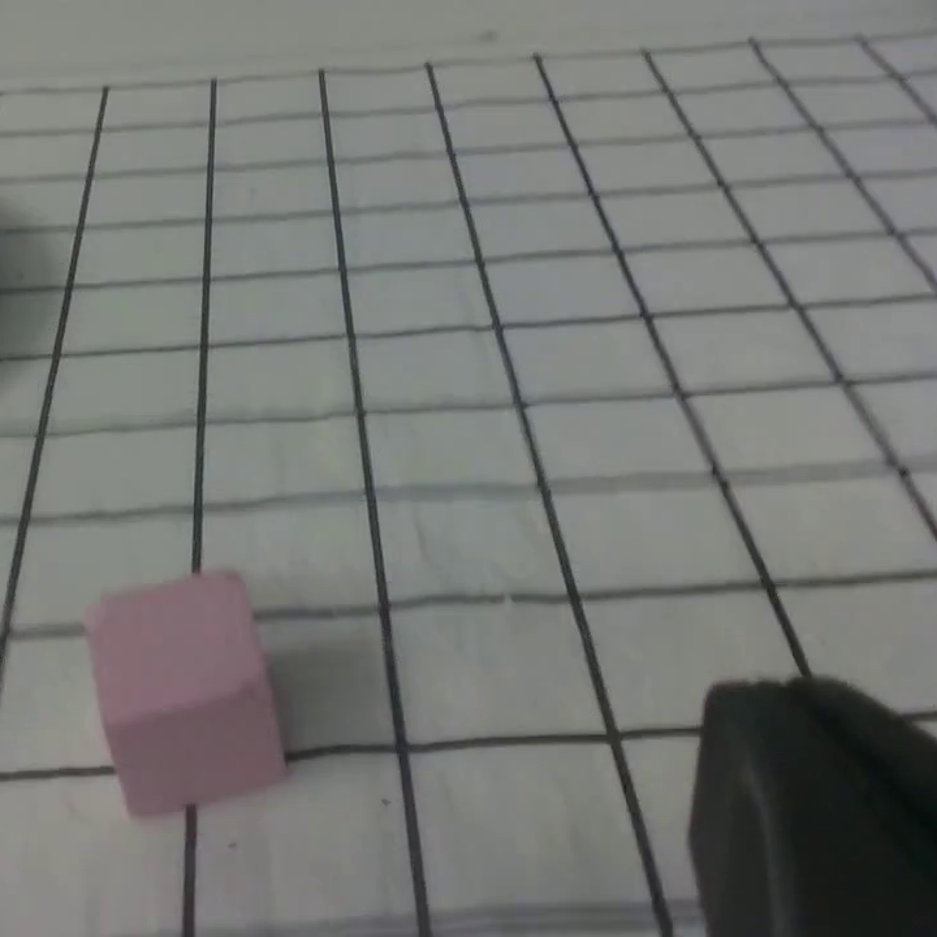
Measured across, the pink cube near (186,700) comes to 1.3 in.
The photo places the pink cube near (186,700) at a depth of 9.3 in.
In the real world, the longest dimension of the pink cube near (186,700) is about 1.9 in.
